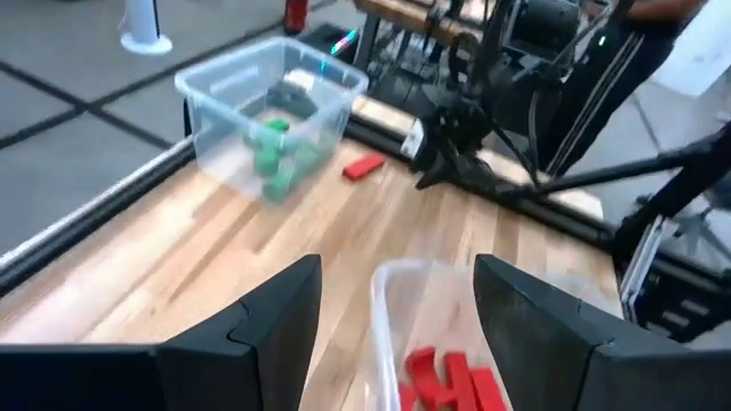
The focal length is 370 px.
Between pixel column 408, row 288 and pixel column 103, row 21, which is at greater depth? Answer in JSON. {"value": "pixel column 103, row 21"}
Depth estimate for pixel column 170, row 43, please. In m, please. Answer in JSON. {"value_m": 2.54}
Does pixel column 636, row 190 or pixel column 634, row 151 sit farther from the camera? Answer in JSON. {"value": "pixel column 634, row 151"}
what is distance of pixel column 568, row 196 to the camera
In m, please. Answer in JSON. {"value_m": 0.77}
